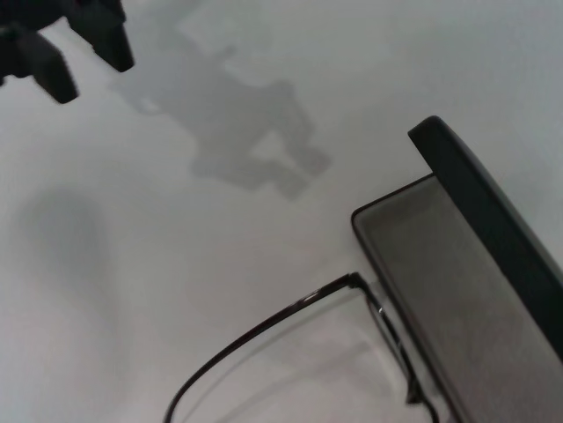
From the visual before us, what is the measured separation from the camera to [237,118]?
35.4 cm

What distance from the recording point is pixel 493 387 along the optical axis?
0.852 feet

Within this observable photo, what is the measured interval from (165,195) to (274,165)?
0.233 feet

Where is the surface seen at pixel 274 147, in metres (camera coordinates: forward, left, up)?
(0.340, 0.009, 0.042)

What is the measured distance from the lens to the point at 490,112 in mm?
328

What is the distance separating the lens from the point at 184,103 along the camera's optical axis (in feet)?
1.202

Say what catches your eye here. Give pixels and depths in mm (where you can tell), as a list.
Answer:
- case [457, 291]: 280 mm
- glasses [356, 280]

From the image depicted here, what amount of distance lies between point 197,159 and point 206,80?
6.4 cm

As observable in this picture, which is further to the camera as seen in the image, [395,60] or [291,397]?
[395,60]

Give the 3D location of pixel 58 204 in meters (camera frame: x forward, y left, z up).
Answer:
(0.346, 0.148, 0.005)

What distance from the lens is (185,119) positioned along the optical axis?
1.182 feet

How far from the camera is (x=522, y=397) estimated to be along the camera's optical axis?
25.6 cm

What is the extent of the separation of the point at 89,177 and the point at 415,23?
0.241m

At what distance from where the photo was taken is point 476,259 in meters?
0.286

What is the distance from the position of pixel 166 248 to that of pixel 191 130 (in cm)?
8.4

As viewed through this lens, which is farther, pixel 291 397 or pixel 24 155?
pixel 24 155

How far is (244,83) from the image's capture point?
36.6cm
